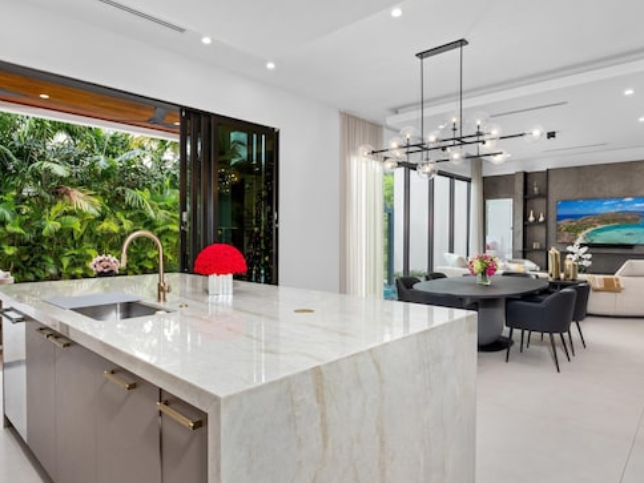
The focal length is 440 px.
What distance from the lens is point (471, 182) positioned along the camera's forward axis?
11019mm

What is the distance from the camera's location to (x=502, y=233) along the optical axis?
1098 cm

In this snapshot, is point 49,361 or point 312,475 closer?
point 312,475

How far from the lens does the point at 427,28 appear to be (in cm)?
386

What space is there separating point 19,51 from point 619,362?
5.75 m

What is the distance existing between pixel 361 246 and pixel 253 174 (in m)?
2.21

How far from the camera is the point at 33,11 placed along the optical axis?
3233 millimetres

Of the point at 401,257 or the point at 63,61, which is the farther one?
the point at 401,257

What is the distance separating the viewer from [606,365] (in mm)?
4161

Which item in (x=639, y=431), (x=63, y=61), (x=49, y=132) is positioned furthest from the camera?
(x=49, y=132)

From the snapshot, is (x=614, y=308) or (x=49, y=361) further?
(x=614, y=308)

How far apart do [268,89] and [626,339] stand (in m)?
4.99

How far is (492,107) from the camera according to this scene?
5746 millimetres

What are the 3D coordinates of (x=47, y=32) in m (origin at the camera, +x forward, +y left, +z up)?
(3.30, 2.19, 1.66)

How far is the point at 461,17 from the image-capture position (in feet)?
12.1

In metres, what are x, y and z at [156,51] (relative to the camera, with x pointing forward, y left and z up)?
(4.04, 1.58, 1.81)

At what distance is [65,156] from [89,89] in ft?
16.7

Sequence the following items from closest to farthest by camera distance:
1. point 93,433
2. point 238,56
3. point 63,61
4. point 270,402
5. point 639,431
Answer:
point 270,402 → point 93,433 → point 639,431 → point 63,61 → point 238,56

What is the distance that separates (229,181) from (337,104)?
2144 millimetres

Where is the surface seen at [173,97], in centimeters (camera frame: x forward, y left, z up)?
(420, 147, 142)

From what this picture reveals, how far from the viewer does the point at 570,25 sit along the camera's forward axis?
155 inches

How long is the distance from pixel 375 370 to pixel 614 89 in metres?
5.45

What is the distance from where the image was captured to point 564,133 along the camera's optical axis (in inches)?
297
